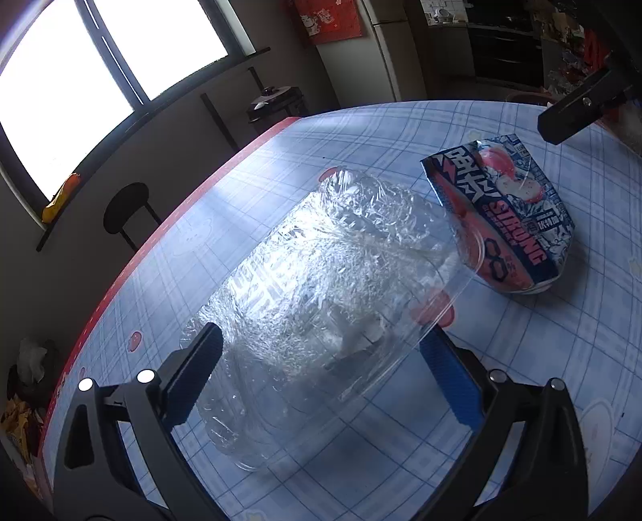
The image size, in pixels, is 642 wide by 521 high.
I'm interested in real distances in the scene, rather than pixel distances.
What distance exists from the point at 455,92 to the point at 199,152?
255.1 centimetres

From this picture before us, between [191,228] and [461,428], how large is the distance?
32.3 cm

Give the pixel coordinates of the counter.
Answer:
(562,341)

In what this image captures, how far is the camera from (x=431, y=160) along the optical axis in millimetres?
148

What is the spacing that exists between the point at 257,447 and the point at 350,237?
0.412 feet

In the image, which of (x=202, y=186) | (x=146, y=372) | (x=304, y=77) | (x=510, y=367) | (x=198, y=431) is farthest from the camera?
(x=304, y=77)

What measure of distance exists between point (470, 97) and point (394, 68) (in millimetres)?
1457

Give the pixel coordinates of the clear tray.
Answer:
[321, 296]

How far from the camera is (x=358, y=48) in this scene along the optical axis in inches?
40.14

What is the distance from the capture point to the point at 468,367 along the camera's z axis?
2.72 inches

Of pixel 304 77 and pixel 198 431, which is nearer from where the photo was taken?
pixel 198 431

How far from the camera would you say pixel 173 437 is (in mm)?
120

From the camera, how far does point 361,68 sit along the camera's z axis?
1.138 meters

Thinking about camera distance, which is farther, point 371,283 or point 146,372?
point 371,283

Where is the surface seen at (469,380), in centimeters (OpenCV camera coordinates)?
(4.9, 4.1, 6.4)

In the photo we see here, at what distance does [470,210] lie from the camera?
0.399 feet

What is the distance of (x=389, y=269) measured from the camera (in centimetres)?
9.8

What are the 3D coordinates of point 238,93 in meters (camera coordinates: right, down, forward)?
(-0.448, -0.882, 1.065)

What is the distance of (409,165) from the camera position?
0.659 ft
